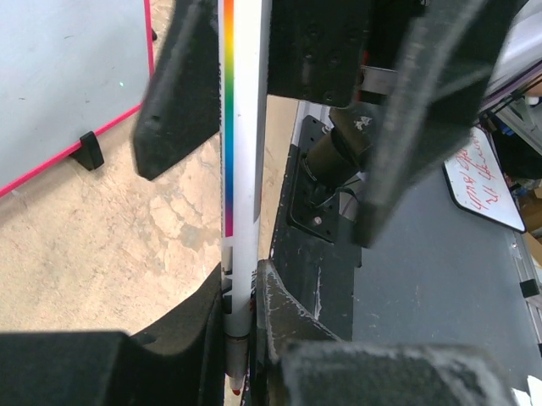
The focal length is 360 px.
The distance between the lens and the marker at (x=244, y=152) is 0.085 m.
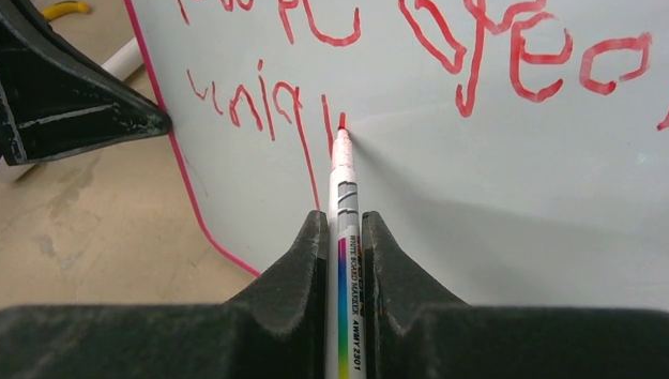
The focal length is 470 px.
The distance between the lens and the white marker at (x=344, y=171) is 0.157 m.
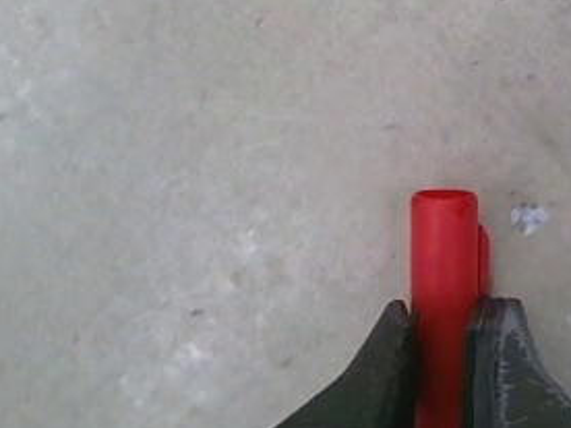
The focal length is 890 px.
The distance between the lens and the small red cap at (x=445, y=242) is 0.140 m.
